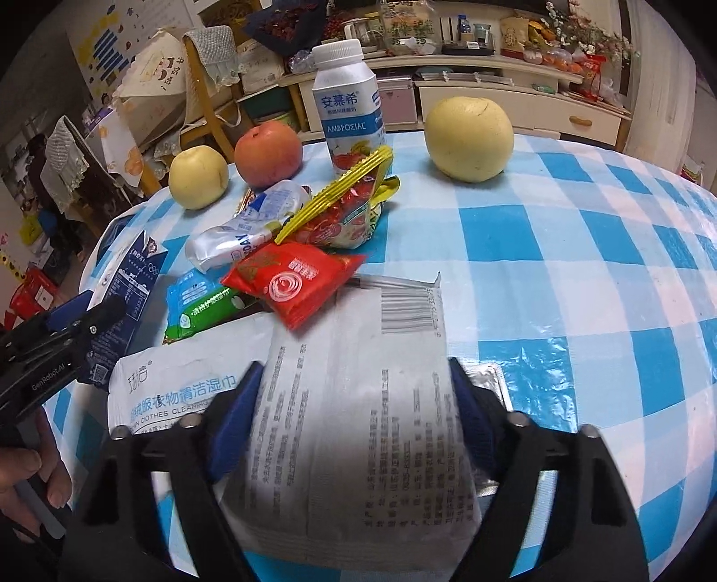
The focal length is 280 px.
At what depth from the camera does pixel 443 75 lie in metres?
0.884

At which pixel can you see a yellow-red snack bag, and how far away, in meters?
[345, 211], 0.154 meters

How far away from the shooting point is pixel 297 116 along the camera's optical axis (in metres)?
1.256

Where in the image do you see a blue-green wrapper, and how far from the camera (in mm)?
[197,305], 142 mm

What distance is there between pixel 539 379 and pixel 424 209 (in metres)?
0.150

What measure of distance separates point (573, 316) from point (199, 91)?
4.831 feet

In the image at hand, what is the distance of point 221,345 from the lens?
0.131 metres

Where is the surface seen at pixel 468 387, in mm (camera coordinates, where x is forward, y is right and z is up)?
(92, 43, -35)

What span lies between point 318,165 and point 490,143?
19.0 centimetres

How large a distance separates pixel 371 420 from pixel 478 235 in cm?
14.6

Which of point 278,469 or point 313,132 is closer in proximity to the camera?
point 278,469

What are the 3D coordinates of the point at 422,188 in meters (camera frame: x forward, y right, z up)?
(0.223, 0.059, 0.091)

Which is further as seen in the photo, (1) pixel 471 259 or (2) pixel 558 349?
(1) pixel 471 259

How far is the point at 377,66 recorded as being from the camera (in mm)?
895

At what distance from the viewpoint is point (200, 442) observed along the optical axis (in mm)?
64

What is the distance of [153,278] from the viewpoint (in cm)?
17.9

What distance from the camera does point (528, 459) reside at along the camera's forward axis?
5.1 cm

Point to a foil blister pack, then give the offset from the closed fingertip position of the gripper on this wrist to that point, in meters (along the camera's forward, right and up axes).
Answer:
[487,375], offset (-0.011, 0.064, -0.004)

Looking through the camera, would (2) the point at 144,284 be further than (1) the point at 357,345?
Yes

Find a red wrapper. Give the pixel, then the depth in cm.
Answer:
(291, 278), 12.5 cm

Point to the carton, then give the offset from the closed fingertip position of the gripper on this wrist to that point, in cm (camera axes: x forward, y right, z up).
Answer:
(130,287), offset (3.0, -17.2, 4.0)

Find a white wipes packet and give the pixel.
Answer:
[359,425]

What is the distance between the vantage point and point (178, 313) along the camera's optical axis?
0.144 meters
